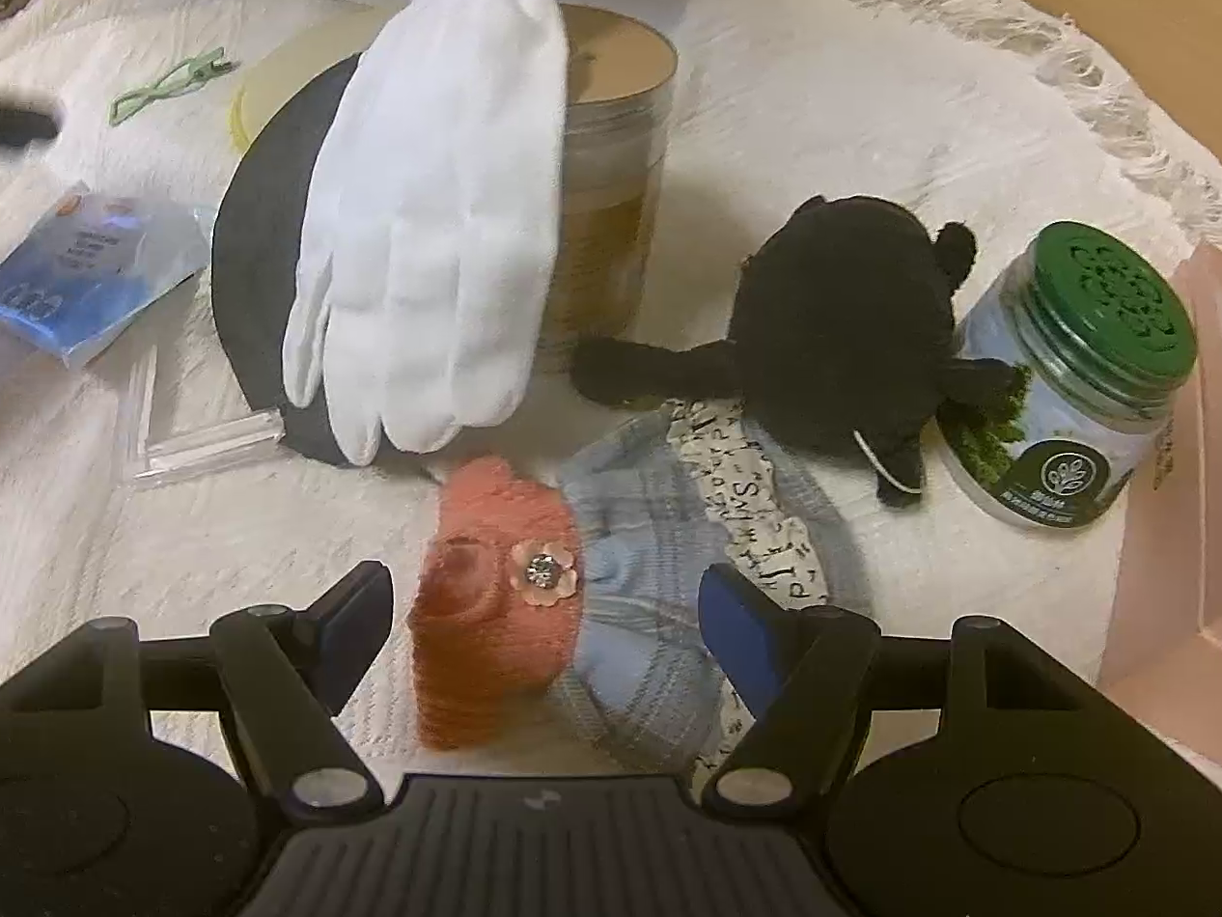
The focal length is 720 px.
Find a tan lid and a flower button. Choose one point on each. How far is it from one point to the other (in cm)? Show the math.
Tan lid: at (621, 57), depth ~ 18.2 cm
Flower button: at (543, 573), depth ~ 17.4 cm
Offset across the image ~ 13.9 cm
Depth offset = 18.2 - 17.4 = 0.8 cm
Distance = sqrt(offset across the image**2 + depth offset**2) = sqrt(13.9**2 + 0.8**2) = 13.9 cm
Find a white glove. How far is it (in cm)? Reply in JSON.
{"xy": [447, 179], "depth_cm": 16.5}
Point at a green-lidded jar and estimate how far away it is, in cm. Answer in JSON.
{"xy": [1064, 382], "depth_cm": 16.3}
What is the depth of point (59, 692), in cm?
6.6
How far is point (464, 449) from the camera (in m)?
0.218
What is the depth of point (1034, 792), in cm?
4.7
